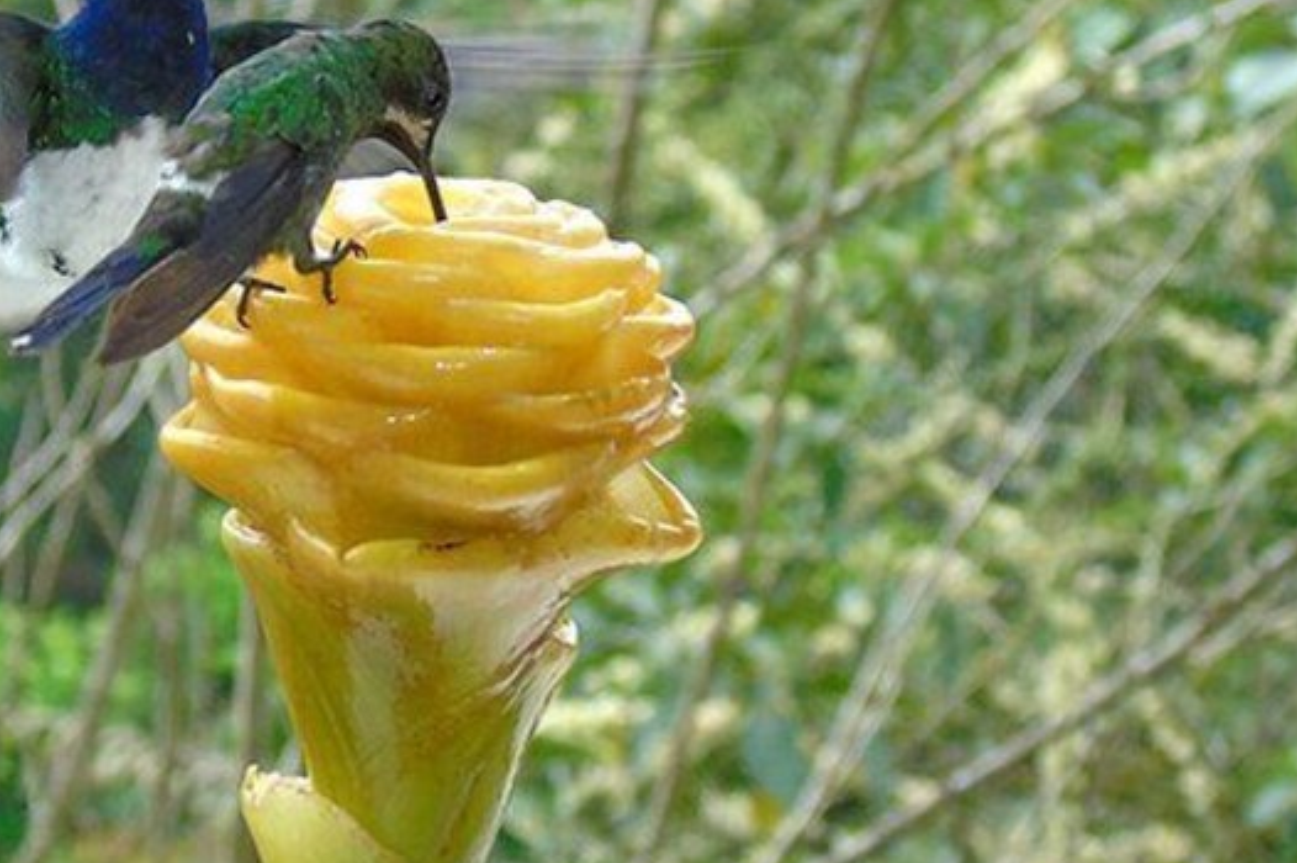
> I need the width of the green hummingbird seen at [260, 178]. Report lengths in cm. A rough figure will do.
It measures about 3 cm.
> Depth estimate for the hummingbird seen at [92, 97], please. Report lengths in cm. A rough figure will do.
Looks like 76 cm.
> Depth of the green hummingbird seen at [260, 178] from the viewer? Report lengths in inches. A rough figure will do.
Approximately 26 in.
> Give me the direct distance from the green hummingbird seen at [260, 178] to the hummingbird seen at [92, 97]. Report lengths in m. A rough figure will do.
roughly 0.11 m
